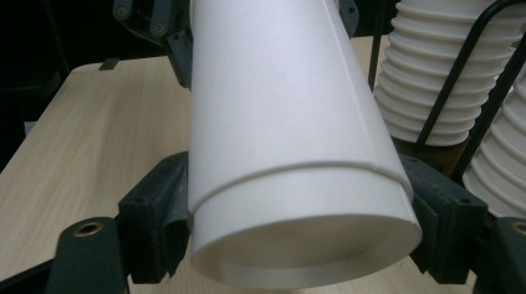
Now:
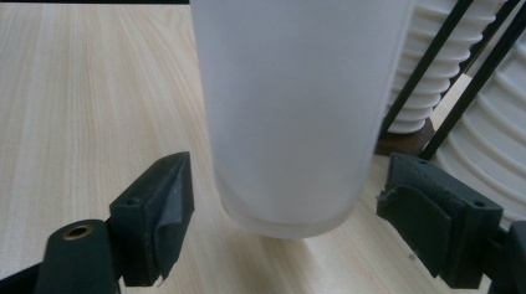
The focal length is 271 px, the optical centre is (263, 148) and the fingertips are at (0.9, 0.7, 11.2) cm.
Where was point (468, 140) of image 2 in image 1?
[497, 147]
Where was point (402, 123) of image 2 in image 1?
[441, 136]
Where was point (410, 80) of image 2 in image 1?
[440, 97]
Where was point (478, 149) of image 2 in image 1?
[506, 154]
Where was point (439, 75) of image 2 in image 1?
[471, 90]
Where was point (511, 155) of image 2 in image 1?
out of view
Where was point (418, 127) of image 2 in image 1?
[460, 139]
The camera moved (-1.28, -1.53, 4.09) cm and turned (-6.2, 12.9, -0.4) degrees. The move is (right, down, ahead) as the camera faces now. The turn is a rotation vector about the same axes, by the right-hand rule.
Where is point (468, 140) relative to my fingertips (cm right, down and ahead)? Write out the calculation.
Same point in image 1: (497, 147)
Lens distortion: small
Corrected for the turn = (497, 147) rotated by (6.2, -12.9, 0.4) degrees = (408, 121)
Shift in x = 408 - 468 = -60 px
Pixels from centre = 408 - 263 = 145 px
Depth = (focal length * move right - pixels from centre * move ahead) / shift = (271 * (-1.28) - 145 * 4.09) / (-60) = (-346.88 - 593.05) / (-60) = -939.93 / (-60) = 15.7 cm
Right of the camera = (x - centre x) * depth / focal length = (468 - 263) * 15.7 / 271 = 11.9 cm
Down from the camera = (y - centre y) * depth / focal length = (140 - 148) * 15.7 / 271 = -0.5 cm
From the fingertips = (right, down, depth) - fingertips = (11.9, -0.5, 15.7) - (0.9, 0.7, 11.2) = (11.0, -1.2, 4.5) cm
Between the fingers? no
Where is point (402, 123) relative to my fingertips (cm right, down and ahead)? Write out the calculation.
Same point in image 1: (441, 136)
Lens distortion: small
Corrected for the turn = (441, 136) rotated by (6.2, -12.9, 0.4) degrees = (365, 110)
Shift in x = 365 - 402 = -37 px
Pixels from centre = 365 - 263 = 102 px
Depth = (focal length * move right - pixels from centre * move ahead) / shift = (271 * (-1.28) - 102 * 4.09) / (-37) = (-346.88 - 417.18) / (-37) = -764.06 / (-37) = 20.7 cm
Right of the camera = (x - centre x) * depth / focal length = (402 - 263) * 20.7 / 271 = 10.6 cm
Down from the camera = (y - centre y) * depth / focal length = (123 - 148) * 20.7 / 271 = -1.9 cm
From the fingertips = (right, down, depth) - fingertips = (10.6, -1.9, 20.7) - (0.9, 0.7, 11.2) = (9.7, -2.6, 9.5) cm
Between the fingers? no
